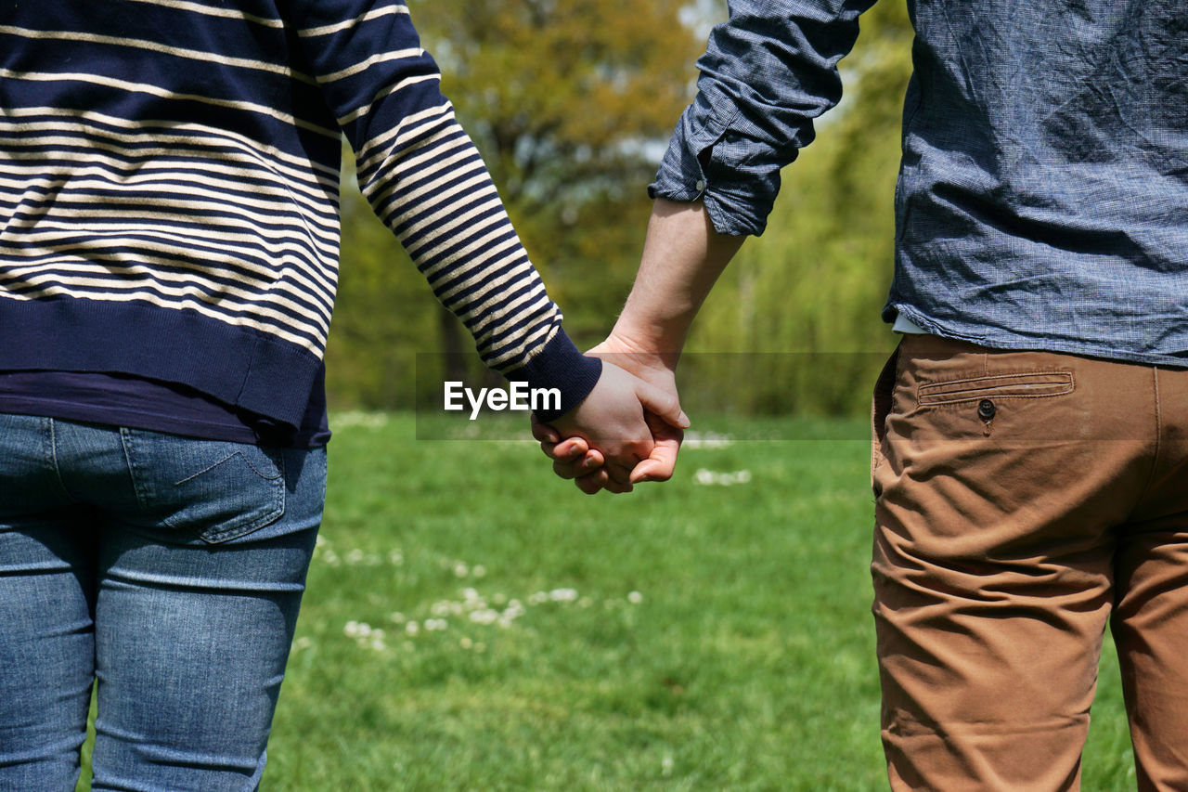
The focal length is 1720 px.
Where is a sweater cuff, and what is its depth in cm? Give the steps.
Pixel: (560, 373)
Edge pixels: (509, 371), (599, 376)
Size in pixels = sqrt((599 - 509)**2 + (376 - 371)**2) = 90 px
Real size ~ 7.8 cm
Distance = focal length * real size / size in pixels = 1720 * 7.8 / 90 = 149.1 cm
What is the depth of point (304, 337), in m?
1.341
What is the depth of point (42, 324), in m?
1.274
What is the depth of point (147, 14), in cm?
129.6
